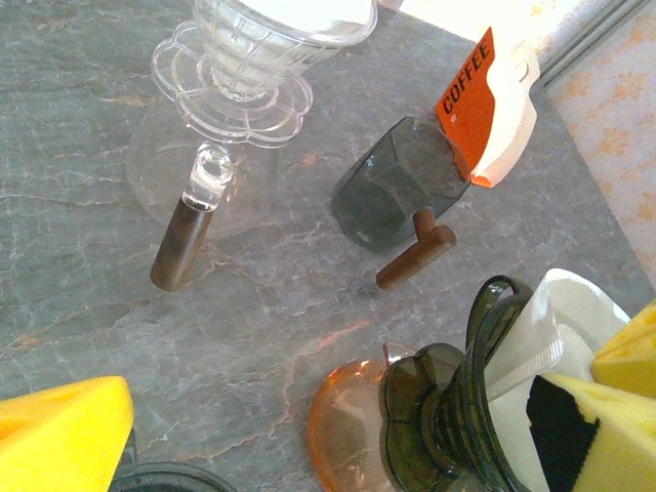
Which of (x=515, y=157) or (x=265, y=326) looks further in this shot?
(x=515, y=157)

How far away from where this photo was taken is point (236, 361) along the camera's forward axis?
282mm

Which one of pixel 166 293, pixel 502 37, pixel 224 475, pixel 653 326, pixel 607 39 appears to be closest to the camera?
pixel 653 326

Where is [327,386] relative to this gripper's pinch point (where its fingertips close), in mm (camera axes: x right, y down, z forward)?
(2, 68, 203)

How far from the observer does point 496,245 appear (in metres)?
0.478

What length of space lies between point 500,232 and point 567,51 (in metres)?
0.526

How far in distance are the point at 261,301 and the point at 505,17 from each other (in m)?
0.701

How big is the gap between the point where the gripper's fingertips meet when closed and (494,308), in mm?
116

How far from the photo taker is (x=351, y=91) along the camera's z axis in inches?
19.20

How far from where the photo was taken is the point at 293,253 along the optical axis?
13.55 inches

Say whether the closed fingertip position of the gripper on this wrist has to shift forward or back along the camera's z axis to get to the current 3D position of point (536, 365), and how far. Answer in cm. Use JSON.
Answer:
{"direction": "forward", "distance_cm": 5.8}

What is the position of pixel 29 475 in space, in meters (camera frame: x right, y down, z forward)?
(-0.047, 0.037, 0.065)

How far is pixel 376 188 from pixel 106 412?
275mm

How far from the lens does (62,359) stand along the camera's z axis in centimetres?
23.7

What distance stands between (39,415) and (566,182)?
2.375ft

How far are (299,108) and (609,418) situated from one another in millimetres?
233

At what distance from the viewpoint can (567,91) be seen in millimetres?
799

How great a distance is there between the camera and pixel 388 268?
0.338 meters

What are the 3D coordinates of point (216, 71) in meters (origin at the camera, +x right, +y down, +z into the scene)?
(-0.058, -0.097, 0.221)

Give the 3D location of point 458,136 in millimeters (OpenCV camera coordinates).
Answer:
(174, -141, 514)

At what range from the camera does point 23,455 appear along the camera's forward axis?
64 millimetres

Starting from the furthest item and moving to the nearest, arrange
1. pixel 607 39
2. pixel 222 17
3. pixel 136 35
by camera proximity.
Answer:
pixel 607 39 > pixel 136 35 > pixel 222 17

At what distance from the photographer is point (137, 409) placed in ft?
0.796

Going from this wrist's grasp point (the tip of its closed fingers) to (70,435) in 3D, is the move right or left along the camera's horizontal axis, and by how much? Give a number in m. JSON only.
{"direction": "left", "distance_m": 0.048}

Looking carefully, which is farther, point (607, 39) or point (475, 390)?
point (607, 39)

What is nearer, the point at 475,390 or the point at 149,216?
the point at 475,390

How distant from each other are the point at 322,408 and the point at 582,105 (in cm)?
79.9
